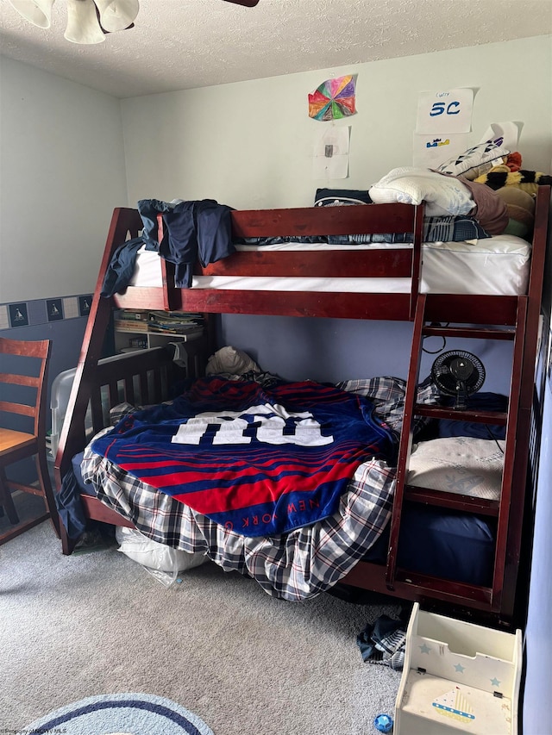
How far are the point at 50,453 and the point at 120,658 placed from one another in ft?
4.37

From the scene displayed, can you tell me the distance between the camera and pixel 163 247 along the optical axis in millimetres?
2303

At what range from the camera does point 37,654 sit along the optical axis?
185 cm

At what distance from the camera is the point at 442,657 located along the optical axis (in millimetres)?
1543

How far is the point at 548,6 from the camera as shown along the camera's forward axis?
211cm

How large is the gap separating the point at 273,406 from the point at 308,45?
1.84m

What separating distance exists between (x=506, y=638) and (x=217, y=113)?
10.2 ft

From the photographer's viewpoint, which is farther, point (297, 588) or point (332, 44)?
point (332, 44)

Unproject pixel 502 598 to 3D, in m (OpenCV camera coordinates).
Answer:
(0.74, 0.76, 1.67)

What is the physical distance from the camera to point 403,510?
178cm

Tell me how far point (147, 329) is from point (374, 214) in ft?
5.96

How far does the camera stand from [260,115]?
3.07 metres

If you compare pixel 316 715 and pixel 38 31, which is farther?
pixel 38 31

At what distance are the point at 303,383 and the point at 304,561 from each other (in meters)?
1.36

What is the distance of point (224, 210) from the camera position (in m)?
2.18

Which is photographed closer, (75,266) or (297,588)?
(297,588)

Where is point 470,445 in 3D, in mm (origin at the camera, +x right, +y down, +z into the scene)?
(765, 309, 1996)

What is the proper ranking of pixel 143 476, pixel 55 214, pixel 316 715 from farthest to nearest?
pixel 55 214
pixel 143 476
pixel 316 715

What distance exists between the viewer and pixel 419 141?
273 centimetres

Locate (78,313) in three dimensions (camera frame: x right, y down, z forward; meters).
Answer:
(-1.27, -0.35, 3.26)

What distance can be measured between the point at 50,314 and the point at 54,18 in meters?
1.52

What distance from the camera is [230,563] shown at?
197 cm

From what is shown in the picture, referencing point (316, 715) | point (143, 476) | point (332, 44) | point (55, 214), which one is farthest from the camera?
point (55, 214)
